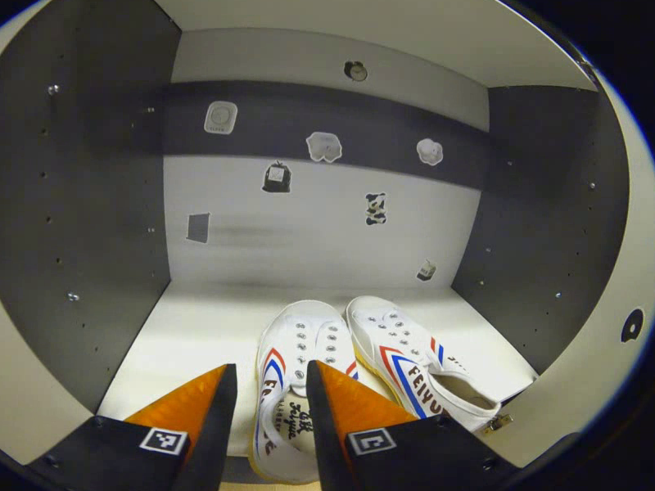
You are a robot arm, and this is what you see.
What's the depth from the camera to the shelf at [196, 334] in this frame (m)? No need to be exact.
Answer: 0.25
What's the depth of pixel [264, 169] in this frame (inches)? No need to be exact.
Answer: 12
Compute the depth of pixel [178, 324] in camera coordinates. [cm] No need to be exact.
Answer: 26
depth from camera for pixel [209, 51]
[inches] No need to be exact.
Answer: 9
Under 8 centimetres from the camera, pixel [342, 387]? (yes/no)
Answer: no
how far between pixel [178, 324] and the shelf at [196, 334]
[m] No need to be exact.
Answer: 0.03
